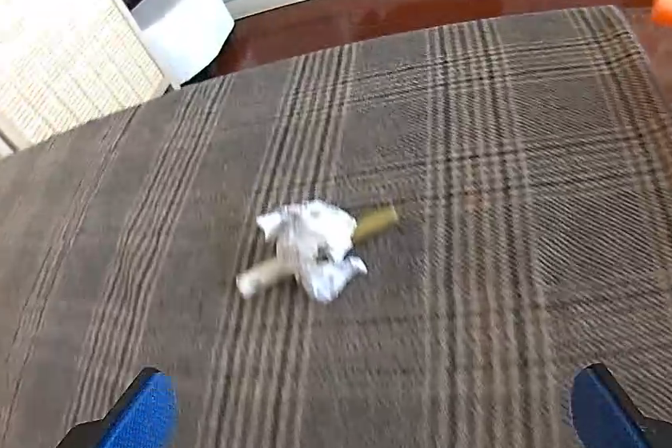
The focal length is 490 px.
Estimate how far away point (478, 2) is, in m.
1.148
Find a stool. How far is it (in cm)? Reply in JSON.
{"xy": [182, 26], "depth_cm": 115.4}
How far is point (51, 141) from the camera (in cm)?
53.2
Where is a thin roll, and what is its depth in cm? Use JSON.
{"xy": [264, 275], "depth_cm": 28.2}
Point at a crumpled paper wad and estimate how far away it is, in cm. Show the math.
Position in the image: (312, 247)
Endpoints: (297, 204), (342, 289)
Span in the image = sqrt((342 - 297)**2 + (289 - 204)**2) = 96 px
Physical span ~ 5.2 cm
Depth = focal length * physical span / span in the image = 490 * 5.2 / 96 = 26.5 cm
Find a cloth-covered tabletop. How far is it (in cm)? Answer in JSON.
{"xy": [450, 206], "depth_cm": 27.8}
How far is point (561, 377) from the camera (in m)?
0.204
